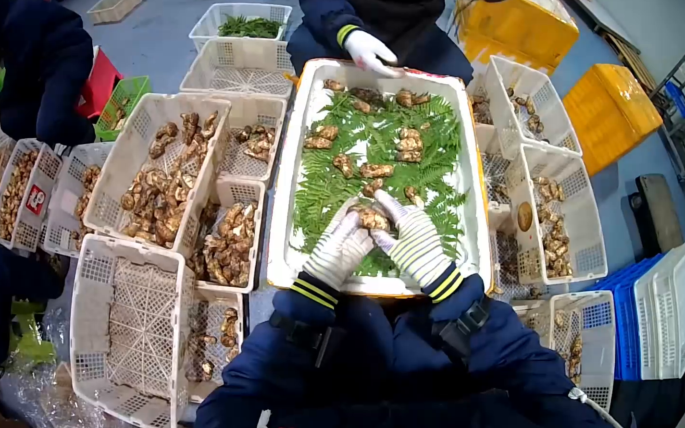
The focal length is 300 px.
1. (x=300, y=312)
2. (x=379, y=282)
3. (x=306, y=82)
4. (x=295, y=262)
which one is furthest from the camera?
(x=306, y=82)

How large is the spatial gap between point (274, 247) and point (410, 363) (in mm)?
336

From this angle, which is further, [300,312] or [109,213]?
[109,213]

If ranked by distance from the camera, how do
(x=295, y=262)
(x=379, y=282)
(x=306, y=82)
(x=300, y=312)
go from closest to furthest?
(x=300, y=312)
(x=379, y=282)
(x=295, y=262)
(x=306, y=82)

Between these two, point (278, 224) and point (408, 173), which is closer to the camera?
point (278, 224)

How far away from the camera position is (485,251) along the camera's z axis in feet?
1.844

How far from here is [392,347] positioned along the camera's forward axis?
0.534 meters

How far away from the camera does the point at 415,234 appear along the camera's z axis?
43.3 cm

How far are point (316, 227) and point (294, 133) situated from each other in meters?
0.213

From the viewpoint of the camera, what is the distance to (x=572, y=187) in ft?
2.999

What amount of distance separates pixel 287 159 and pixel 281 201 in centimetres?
9.6

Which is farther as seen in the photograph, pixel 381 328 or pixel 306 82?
pixel 306 82

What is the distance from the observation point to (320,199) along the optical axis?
67.7cm

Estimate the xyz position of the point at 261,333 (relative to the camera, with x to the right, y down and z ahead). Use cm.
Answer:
(-11.8, 17.4, 39.3)

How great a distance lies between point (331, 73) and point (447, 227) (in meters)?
0.504

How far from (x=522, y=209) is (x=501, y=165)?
0.412 m

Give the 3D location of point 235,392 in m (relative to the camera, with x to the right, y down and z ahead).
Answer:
(-0.147, 0.246, 0.332)

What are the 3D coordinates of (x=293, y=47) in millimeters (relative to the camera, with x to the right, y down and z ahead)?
(-149, -491, 759)

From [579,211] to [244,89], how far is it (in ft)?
5.054

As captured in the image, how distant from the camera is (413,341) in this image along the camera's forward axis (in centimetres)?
51.1

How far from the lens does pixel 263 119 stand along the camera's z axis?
1160mm

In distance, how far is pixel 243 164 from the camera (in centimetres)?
109.6

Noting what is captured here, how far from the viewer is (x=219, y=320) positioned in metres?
0.884
